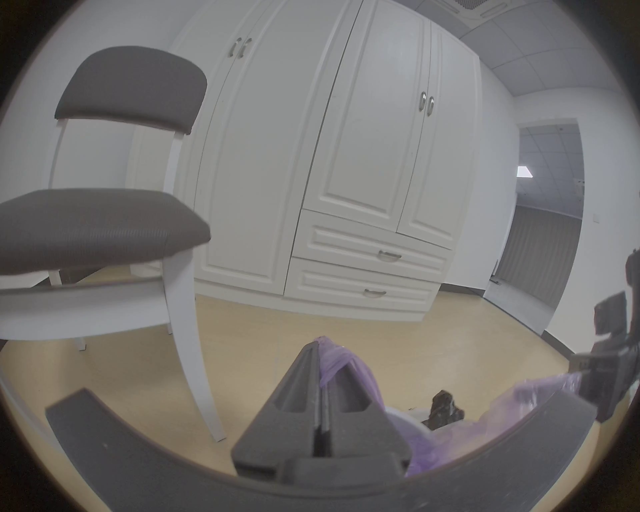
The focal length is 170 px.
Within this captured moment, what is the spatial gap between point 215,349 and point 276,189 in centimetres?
56.7

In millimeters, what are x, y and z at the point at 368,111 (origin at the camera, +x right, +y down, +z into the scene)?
(185, -548, 517)

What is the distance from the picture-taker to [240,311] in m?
0.656

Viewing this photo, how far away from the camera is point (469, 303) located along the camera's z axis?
1.355m

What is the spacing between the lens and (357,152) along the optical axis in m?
0.566

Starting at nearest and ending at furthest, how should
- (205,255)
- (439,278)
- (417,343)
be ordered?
(205,255), (417,343), (439,278)

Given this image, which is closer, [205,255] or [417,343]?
[205,255]

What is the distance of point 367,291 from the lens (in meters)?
0.755

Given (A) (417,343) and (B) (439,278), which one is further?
(B) (439,278)

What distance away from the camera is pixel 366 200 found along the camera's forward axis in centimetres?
62.7

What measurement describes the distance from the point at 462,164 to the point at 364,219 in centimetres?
59.8

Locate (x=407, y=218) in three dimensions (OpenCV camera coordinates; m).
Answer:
(0.370, -0.163, 0.671)

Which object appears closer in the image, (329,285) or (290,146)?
(290,146)

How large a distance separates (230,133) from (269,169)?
7.75 inches

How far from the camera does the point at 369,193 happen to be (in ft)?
2.034

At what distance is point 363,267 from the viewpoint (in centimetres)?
70.9

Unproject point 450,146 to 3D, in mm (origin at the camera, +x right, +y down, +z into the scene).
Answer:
(602, -508, 588)

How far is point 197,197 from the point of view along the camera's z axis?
53.7 centimetres

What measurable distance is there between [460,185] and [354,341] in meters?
0.875

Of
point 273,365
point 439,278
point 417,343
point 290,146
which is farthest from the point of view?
point 439,278

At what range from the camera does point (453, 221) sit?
70.6 cm

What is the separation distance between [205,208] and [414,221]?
83.9 cm

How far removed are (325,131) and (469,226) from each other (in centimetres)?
168.8
